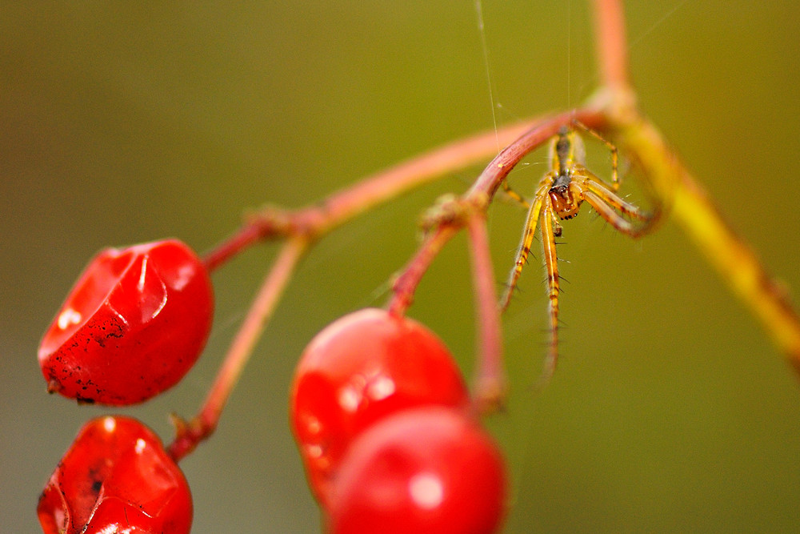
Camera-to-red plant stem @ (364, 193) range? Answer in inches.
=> It's 2.0 inches away.
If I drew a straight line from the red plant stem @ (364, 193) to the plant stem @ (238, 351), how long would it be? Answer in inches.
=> They're about 0.5 inches apart.
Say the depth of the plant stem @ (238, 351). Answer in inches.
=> 1.9 inches.
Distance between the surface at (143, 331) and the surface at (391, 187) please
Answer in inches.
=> Somewhere around 0.7 inches.
